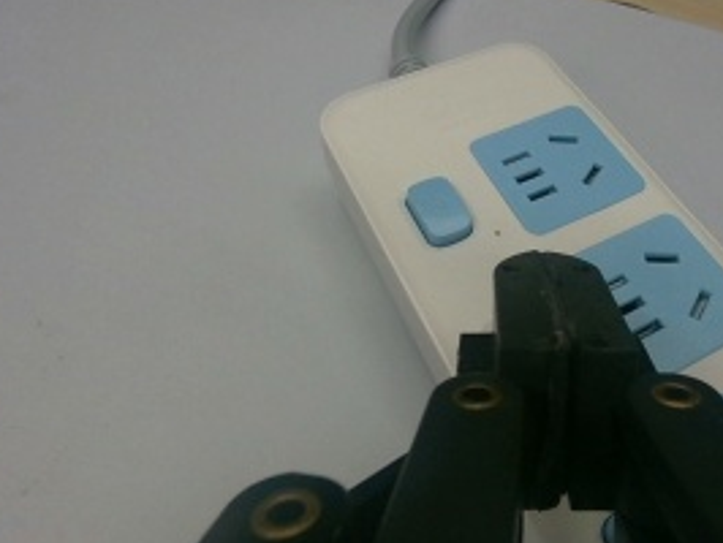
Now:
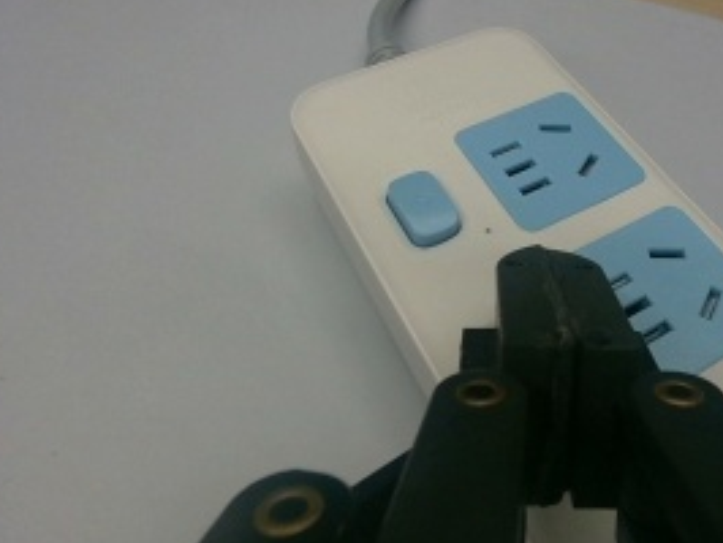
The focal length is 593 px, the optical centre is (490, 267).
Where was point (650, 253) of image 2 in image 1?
[647, 257]
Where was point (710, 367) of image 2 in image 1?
[696, 363]
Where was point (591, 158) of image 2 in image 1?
[595, 168]
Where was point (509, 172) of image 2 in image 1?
[519, 179]
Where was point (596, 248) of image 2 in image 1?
[596, 251]
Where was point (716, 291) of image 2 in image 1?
[705, 294]
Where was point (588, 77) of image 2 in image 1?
[599, 88]
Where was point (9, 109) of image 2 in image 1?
[63, 113]
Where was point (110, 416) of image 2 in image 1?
[153, 394]
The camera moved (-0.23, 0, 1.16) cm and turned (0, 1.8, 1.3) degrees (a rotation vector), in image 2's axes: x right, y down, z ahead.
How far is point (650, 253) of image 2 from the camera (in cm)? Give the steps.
Same point in image 1: (647, 257)
Lens distortion: small
Corrected for the turn = (647, 257) rotated by (0, -1.8, -1.3) degrees = (627, 254)
Parallax in x = 627 - 650 = -23 px
Pixels from centre = 627 - 490 = 137 px
Depth = (focal length * move right - pixels from centre * move ahead) / parallax = (593 * (-0.23) - 137 * 1.16) / (-23) = (-136.39 - 158.92) / (-23) = -295.31 / (-23) = 12.8 cm
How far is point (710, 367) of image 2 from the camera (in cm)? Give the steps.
Same point in image 1: (696, 363)
Lens distortion: small
Corrected for the turn = (696, 363) rotated by (0, -1.8, -1.3) degrees = (677, 358)
Parallax in x = 677 - 710 = -33 px
Pixels from centre = 677 - 490 = 187 px
Depth = (focal length * move right - pixels from centre * move ahead) / parallax = (593 * (-0.23) - 187 * 1.16) / (-33) = (-136.39 - 216.92) / (-33) = -353.31 / (-33) = 10.7 cm
